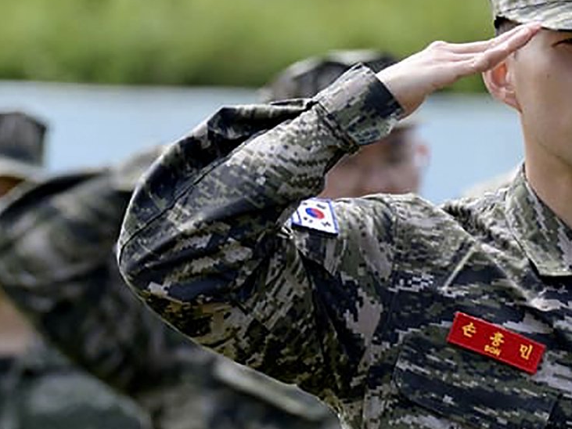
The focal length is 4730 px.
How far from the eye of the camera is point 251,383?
13675 mm

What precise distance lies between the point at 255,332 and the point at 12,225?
5.33 meters

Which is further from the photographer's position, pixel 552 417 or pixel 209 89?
pixel 209 89

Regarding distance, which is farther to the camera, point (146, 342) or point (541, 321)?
point (146, 342)

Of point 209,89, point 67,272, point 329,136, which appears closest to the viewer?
point 329,136

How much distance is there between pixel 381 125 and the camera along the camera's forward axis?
8365mm

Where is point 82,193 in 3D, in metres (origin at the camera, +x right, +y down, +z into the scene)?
(-0.60, -0.06, 13.90)

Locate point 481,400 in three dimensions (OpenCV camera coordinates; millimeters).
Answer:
(354, 337, 8558)

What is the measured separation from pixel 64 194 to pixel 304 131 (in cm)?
564

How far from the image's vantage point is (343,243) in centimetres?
872

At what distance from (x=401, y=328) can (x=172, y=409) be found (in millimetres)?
5364

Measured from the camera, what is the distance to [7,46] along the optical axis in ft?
87.2

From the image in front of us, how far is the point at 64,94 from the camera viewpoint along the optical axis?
2236cm

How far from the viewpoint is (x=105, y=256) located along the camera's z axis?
13.9m

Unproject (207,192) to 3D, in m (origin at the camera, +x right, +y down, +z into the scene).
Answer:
(-0.14, -0.04, 8.37)

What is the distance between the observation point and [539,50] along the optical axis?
859 centimetres

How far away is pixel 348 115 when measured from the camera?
8.37m

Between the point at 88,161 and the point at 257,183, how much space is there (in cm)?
1262

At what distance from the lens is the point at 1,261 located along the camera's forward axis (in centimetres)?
1376

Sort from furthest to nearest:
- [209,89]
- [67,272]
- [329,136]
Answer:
[209,89], [67,272], [329,136]

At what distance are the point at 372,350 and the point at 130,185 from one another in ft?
16.1

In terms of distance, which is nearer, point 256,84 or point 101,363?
point 101,363

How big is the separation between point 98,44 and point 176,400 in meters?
13.0
